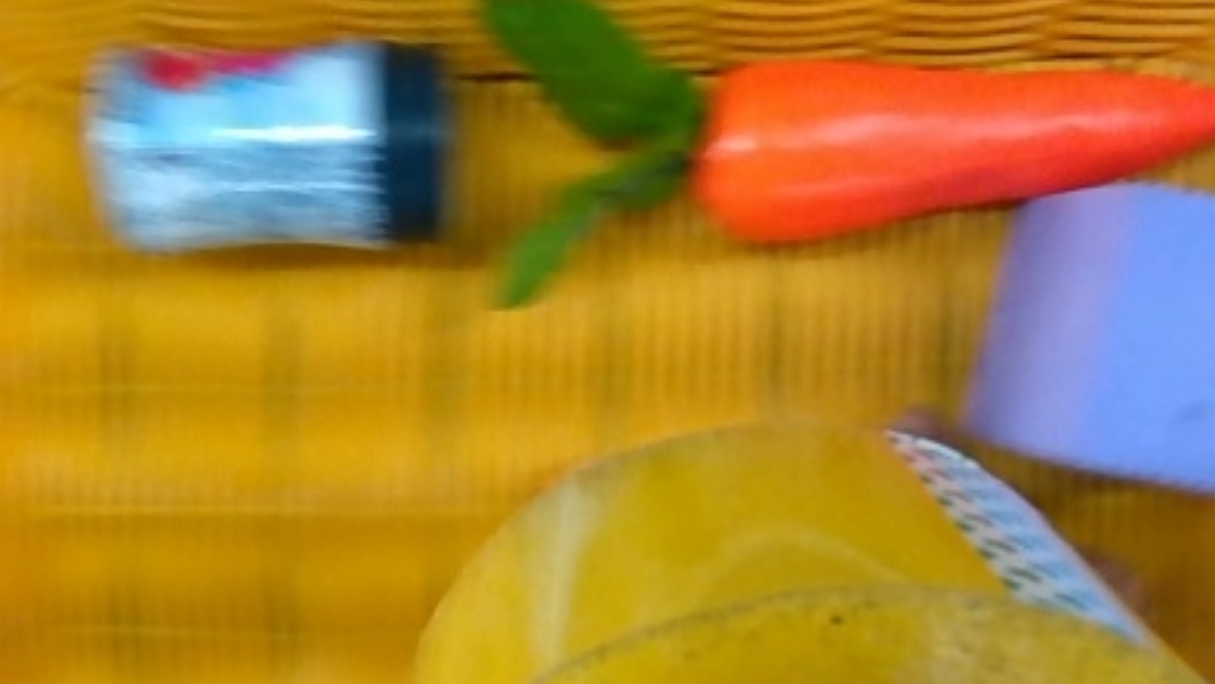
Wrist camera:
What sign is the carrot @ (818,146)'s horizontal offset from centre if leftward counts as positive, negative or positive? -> Negative
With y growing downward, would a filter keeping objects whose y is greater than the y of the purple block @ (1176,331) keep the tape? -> Yes
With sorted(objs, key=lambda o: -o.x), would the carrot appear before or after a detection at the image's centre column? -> Before
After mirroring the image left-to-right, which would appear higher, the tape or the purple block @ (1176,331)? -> The purple block
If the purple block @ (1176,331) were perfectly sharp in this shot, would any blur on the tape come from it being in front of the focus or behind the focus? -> In front of the focus
